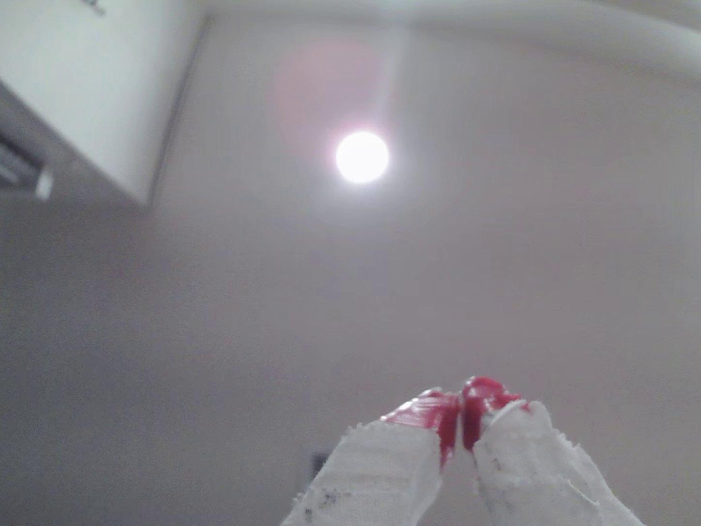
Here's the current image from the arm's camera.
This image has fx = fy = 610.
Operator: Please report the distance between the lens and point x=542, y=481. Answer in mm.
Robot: 74 mm.
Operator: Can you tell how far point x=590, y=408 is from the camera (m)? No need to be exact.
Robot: 1.13 m from the camera.
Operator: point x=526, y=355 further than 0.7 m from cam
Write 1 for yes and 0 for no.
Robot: 1
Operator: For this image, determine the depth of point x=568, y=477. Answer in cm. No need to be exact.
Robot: The depth is 7 cm.
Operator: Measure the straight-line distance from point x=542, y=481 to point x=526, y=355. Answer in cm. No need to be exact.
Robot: It comes to 114 cm.
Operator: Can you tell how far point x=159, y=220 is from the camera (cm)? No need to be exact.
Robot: Point x=159, y=220 sits about 124 cm away.
